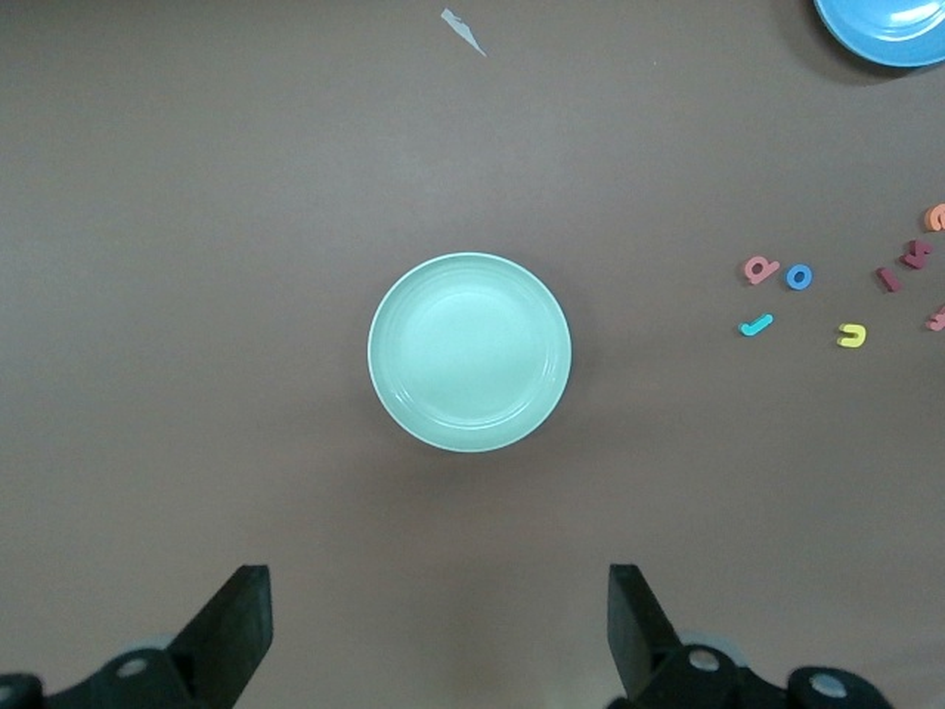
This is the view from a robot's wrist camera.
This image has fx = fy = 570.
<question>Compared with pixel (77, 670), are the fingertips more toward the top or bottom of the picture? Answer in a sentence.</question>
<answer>The fingertips are closer to the top edge than pixel (77, 670).</answer>
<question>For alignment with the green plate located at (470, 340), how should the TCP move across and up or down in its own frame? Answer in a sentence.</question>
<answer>You'd move 0.3 centimeters right and 4.6 centimeters up.</answer>
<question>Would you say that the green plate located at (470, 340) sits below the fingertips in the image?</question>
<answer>No.</answer>
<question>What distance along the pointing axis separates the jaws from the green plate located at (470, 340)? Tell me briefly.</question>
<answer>Roughly 41.7 centimeters ahead of the tips.</answer>
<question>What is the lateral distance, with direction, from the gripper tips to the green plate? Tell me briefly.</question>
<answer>About 0.3 centimeters right.</answer>
